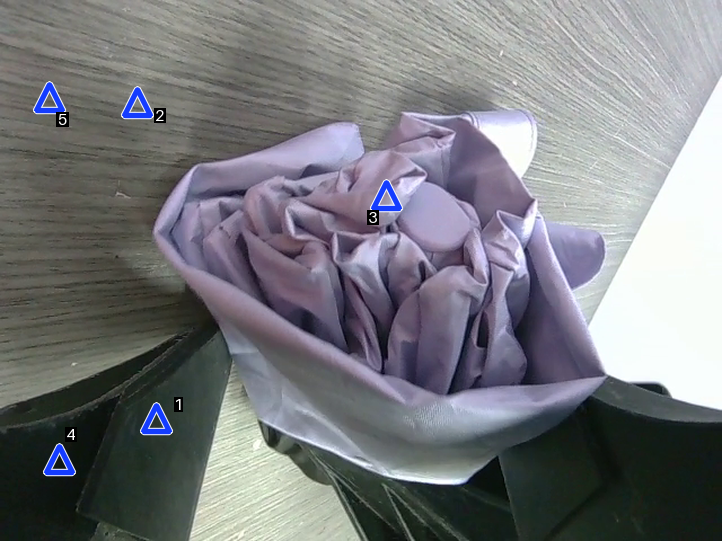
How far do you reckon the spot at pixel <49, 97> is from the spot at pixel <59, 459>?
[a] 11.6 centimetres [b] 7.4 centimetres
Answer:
[b] 7.4 centimetres
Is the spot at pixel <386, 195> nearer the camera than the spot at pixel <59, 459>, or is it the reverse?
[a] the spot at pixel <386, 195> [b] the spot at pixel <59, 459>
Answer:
[b] the spot at pixel <59, 459>
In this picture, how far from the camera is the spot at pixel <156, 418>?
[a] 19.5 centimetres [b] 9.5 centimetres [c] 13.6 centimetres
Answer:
[b] 9.5 centimetres
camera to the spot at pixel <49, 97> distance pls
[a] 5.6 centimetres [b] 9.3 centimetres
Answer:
[b] 9.3 centimetres
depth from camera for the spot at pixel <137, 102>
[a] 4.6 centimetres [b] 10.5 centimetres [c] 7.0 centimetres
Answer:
[b] 10.5 centimetres
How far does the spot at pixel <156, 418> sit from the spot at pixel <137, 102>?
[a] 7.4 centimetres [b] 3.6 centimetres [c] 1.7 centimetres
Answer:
[a] 7.4 centimetres
